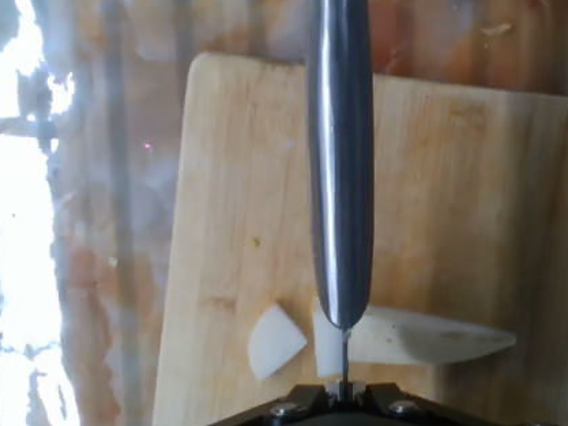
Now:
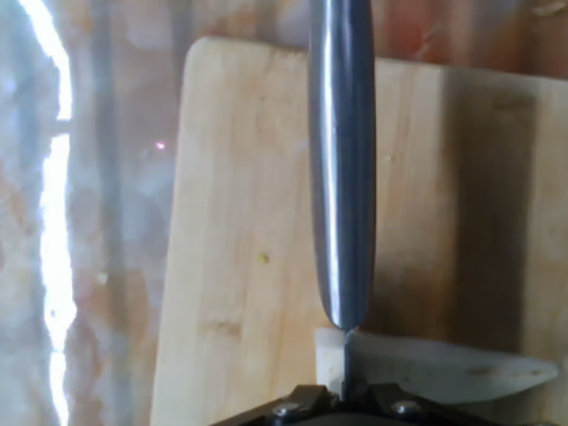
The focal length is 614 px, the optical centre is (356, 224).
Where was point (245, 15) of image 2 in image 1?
[239, 34]
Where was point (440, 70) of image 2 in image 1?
[406, 81]
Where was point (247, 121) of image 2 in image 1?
[241, 125]
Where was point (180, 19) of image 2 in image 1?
[182, 37]
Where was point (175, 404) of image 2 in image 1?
[177, 371]
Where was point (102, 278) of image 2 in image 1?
[113, 261]
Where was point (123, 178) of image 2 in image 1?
[131, 174]
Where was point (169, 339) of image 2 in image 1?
[173, 313]
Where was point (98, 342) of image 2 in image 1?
[109, 318]
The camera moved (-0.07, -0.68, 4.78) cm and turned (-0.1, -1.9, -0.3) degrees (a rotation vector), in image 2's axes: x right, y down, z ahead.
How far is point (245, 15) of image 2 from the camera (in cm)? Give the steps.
Match in image 1: (239, 34)
Lens distortion: small
Without the rotation = (239, 34) rotated by (0.1, 1.9, 0.3) degrees = (261, 33)
Disparity in y = 33 − 15 = 18 px
Pixels from centre = 33 − 224 = -191 px
Depth = (focal length × move down − pixels from centre × move ahead) / disparity = (614 × (-0.68) − (-191) × 4.78) / 18 = (-417.52 − (-912.98)) / 18 = 495.46 / 18 = 27.5 cm
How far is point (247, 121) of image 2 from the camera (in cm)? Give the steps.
Match in image 1: (241, 125)
Lens distortion: small
Without the rotation = (241, 125) rotated by (0.1, 1.9, 0.3) degrees = (262, 124)
Disparity in x = 262 − 247 = 15 px
Pixels from centre = 262 − 356 = -94 px
Depth = (focal length × move right − pixels from centre × move ahead) / disparity = (614 × (-0.07) − (-94) × 4.78) / 15 = (-42.98 − (-449.32)) / 15 = 406.34 / 15 = 27.1 cm
